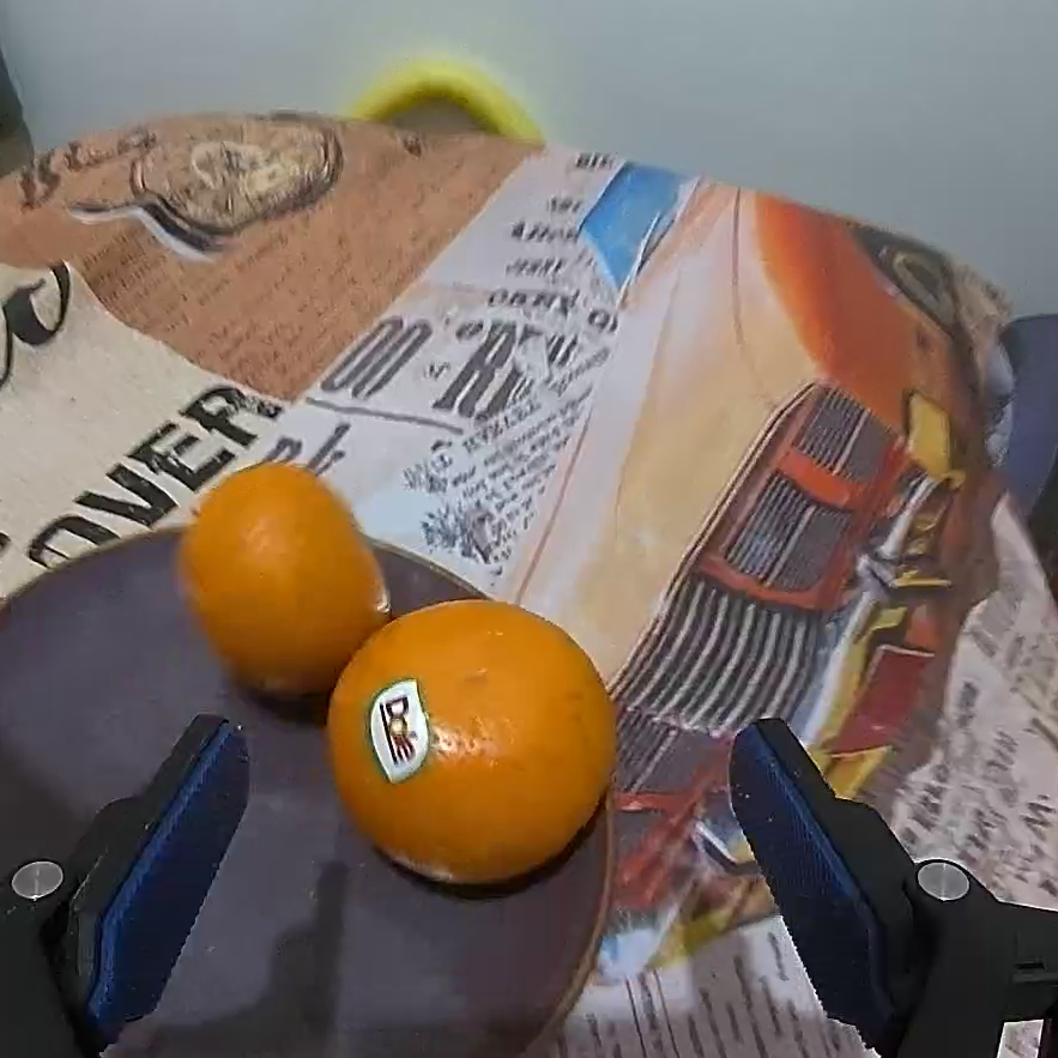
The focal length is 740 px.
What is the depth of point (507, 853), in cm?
15.1
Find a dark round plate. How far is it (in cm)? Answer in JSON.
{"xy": [343, 1005], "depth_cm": 14.3}
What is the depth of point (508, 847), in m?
0.15
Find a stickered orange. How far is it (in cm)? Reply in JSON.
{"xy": [470, 724], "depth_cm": 15.0}
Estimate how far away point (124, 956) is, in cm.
6.5
